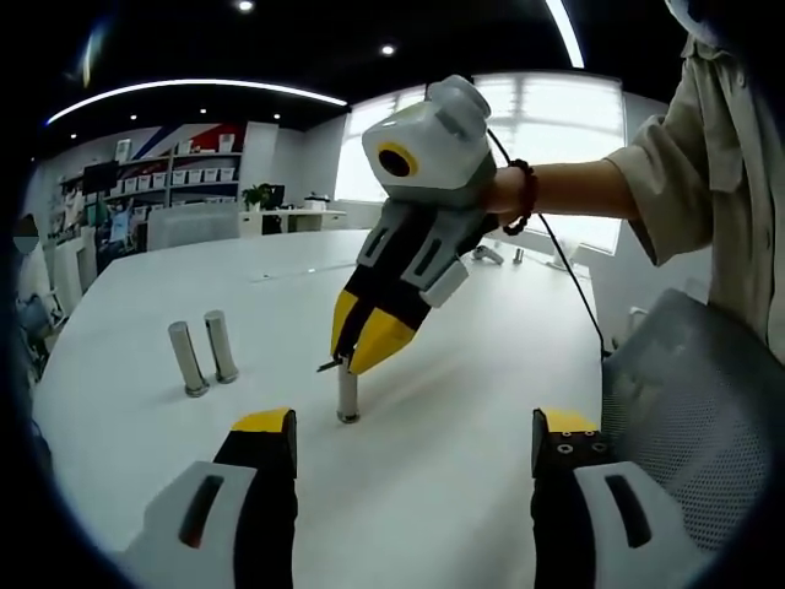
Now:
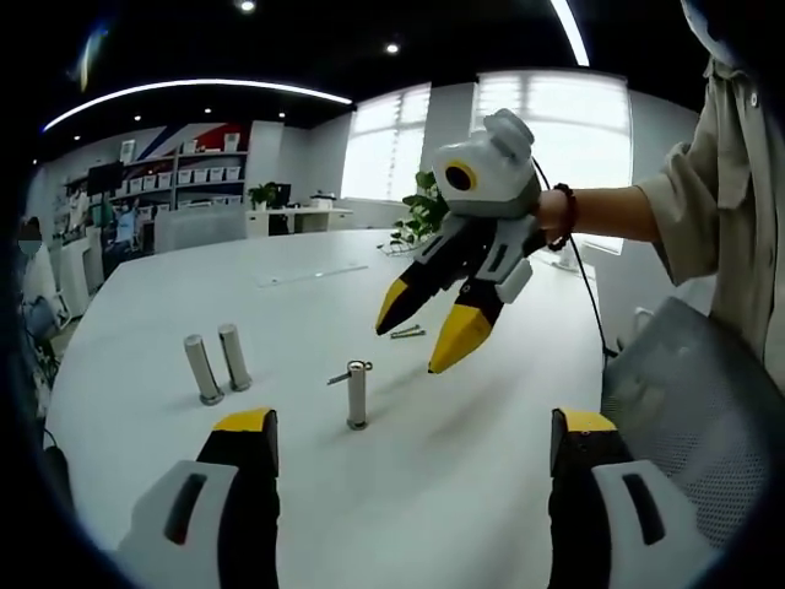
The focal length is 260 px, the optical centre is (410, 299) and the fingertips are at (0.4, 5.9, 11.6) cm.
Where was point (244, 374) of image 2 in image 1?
[231, 365]
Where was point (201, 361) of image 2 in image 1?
[187, 351]
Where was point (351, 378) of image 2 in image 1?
[341, 367]
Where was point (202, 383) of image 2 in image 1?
[188, 374]
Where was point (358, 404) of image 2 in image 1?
[349, 397]
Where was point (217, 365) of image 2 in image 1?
[203, 354]
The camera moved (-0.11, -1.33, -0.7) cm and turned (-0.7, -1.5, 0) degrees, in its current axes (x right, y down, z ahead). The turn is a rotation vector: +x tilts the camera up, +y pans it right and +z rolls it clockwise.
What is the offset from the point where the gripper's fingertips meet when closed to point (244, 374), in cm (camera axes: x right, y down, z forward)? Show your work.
Match in image 1: (231, 365)
Lens distortion: too large to triangulate
Depth by eye ~ 20.8 cm
Right of the camera ~ -16.2 cm
Down from the camera ~ 7.4 cm
Offset = (right, down, depth) - fingertips = (-16.2, 7.4, 20.8) - (0.4, 5.9, 11.6) = (-16.6, 1.5, 9.2) cm
If I closed now, would that point be between the fingertips? no
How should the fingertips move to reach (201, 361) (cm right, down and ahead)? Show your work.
Match in image 1: (187, 351)
Lens distortion: too large to triangulate
Depth by eye ~ 16.7 cm
Right of the camera ~ -18.1 cm
Down from the camera ~ 5.4 cm
Offset = (right, down, depth) - fingertips = (-18.1, 5.4, 16.7) - (0.4, 5.9, 11.6) = (-18.5, -0.5, 5.1) cm
If I closed now, would that point be between the fingertips? no
